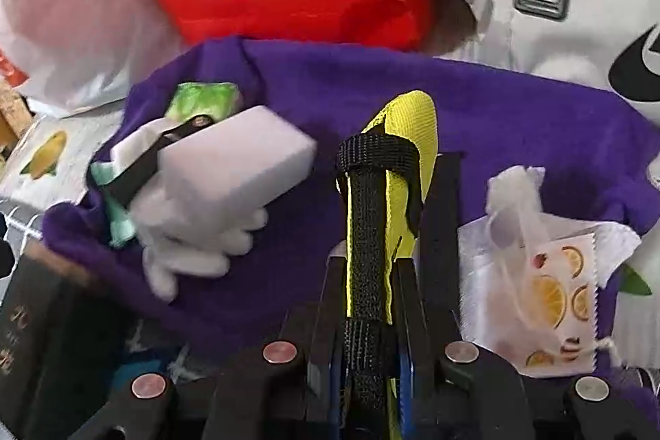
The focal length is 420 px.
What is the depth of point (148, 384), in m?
0.06
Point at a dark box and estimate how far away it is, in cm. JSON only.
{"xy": [32, 346], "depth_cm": 16.7}
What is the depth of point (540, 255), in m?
0.19
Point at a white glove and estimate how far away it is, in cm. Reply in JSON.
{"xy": [196, 238], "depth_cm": 22.9}
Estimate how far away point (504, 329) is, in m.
0.18
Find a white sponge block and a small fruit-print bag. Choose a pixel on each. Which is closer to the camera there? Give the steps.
White sponge block: pixel (231, 161), depth ≈ 22.0 cm
Small fruit-print bag: pixel (553, 292), depth ≈ 17.1 cm
Compare the depths: 17.1 < 22.0
Answer: small fruit-print bag
